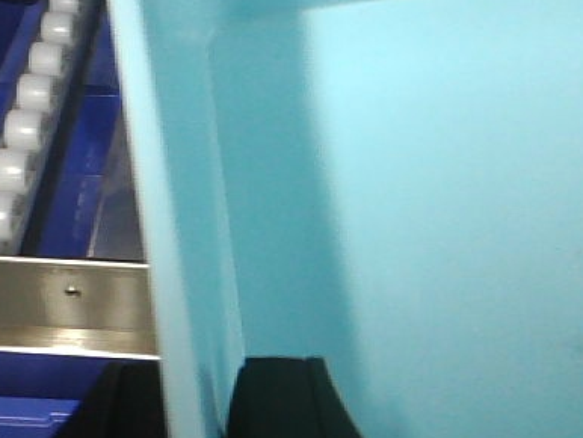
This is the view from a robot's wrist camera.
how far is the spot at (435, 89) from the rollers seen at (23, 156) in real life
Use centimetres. approx. 31.7 centimetres
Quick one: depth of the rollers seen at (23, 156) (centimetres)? approx. 44.1 centimetres
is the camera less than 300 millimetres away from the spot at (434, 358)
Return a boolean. true
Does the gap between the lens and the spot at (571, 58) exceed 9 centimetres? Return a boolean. true
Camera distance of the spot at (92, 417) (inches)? approx. 3.4 inches
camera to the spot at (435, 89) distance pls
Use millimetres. approx. 194 millimetres
